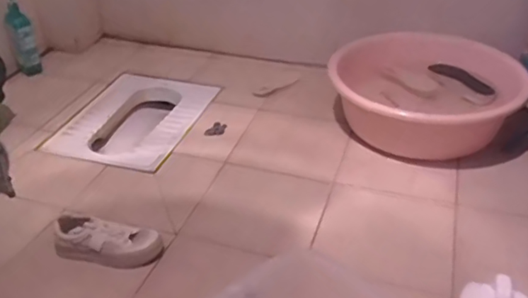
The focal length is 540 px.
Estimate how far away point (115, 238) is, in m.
1.097
